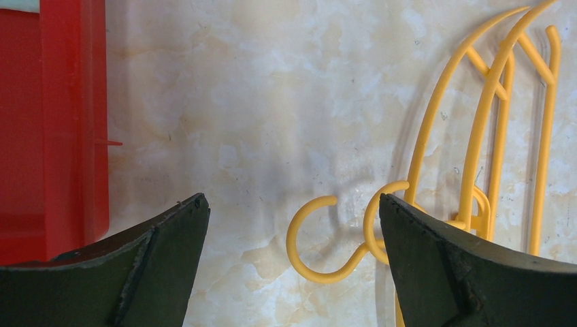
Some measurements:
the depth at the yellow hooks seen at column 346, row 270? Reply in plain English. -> 20.8cm, roughly.
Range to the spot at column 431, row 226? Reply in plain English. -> It's 9.9cm away.
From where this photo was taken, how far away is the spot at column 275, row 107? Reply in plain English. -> Close to 21.0cm.
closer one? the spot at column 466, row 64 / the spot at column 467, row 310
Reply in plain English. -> Pretty sure it's the spot at column 467, row 310.
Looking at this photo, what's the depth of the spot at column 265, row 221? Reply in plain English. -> Close to 21.1cm.
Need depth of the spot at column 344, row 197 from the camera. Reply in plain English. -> 22.3cm or so.
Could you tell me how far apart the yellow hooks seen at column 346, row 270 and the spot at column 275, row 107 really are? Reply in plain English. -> Around 12.6cm.
